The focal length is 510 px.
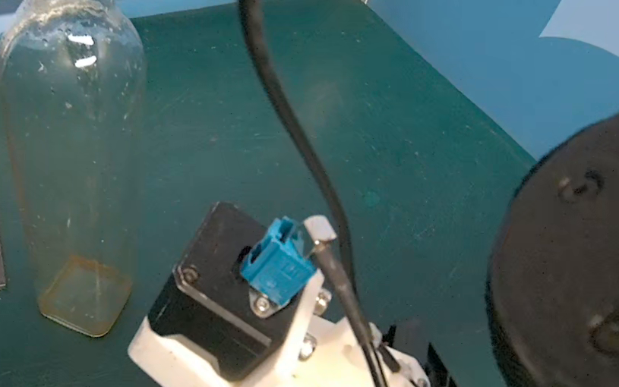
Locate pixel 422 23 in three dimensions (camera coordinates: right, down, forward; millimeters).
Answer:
(141, -204, 733)

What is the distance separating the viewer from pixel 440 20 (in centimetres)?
71.2

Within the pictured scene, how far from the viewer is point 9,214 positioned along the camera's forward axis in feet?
1.17

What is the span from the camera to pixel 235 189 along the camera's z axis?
1.462 feet

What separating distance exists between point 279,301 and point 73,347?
0.810ft

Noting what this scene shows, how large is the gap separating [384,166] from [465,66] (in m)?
0.25

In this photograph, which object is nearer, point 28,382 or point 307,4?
point 28,382

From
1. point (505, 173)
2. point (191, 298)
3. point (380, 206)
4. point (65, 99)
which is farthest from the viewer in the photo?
point (505, 173)

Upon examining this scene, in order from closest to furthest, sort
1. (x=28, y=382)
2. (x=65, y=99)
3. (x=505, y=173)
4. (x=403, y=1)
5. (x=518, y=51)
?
(x=65, y=99), (x=28, y=382), (x=505, y=173), (x=518, y=51), (x=403, y=1)

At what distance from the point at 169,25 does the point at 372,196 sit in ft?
0.94

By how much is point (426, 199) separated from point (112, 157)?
34.8 cm

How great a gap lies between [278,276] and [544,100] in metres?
0.59

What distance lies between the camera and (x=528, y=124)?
665mm

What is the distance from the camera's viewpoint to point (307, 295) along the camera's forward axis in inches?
5.13

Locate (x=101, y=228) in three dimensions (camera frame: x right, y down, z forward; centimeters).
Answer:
(-11.2, 1.8, 25.9)

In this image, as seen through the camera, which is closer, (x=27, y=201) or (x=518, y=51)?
(x=27, y=201)

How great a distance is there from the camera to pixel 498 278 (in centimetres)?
10.7

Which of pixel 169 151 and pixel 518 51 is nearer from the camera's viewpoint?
pixel 169 151

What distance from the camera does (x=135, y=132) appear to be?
243 millimetres

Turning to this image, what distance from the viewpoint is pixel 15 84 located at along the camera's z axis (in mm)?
202

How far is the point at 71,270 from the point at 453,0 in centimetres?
57.9

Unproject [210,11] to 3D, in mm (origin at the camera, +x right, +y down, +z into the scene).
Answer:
(-119, -193, 607)

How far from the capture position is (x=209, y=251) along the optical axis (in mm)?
130
